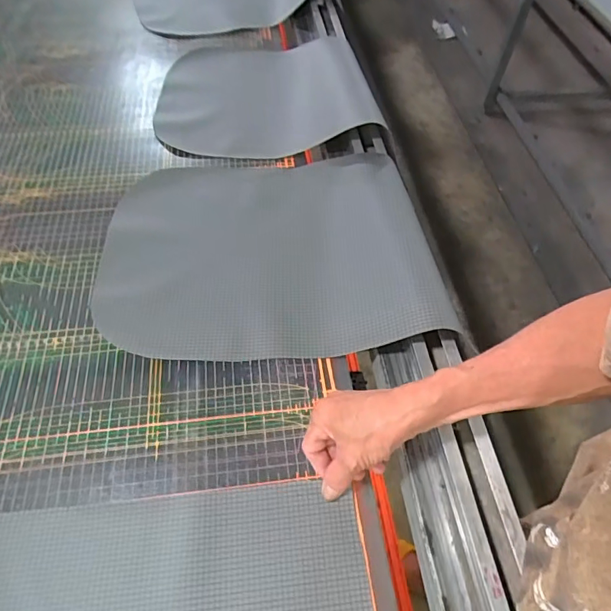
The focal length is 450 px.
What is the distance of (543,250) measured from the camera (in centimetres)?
148.1

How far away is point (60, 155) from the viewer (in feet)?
2.291

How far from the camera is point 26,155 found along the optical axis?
0.699 m

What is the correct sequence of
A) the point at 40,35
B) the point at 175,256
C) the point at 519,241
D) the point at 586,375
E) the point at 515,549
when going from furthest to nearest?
the point at 519,241 > the point at 40,35 > the point at 175,256 > the point at 515,549 > the point at 586,375

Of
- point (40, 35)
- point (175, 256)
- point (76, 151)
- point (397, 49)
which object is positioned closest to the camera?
point (175, 256)

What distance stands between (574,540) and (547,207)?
1.654 meters

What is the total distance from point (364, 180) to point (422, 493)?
1.371 ft

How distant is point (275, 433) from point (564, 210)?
5.293 feet

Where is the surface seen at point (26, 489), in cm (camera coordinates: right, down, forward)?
(-26.7, 17.6, 43.0)

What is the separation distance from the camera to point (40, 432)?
0.458 m

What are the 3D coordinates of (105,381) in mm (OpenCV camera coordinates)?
(-222, 85, 496)

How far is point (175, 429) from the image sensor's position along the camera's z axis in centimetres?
46.6

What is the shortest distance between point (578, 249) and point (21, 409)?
1617mm

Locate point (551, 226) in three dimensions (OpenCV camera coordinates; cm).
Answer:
(87.5, -28.0, 159.5)

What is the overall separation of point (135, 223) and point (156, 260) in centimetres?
6.4

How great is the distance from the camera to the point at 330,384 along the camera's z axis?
1.649 feet

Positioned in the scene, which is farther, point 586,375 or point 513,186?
point 513,186

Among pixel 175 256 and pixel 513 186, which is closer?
pixel 175 256

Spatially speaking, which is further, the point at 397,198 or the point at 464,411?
the point at 397,198

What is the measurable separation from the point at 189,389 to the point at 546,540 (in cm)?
35.7

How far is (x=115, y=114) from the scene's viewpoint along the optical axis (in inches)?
30.30

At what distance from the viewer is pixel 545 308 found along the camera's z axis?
1.441 m

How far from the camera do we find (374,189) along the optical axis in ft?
2.105
